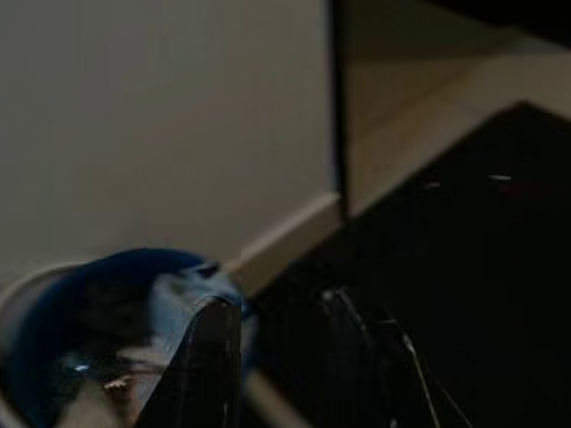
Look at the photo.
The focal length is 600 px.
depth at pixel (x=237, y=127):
0.858 meters
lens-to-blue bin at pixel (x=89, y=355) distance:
0.714 meters
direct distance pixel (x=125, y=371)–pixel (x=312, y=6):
0.543 meters
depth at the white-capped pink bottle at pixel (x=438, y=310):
not in frame
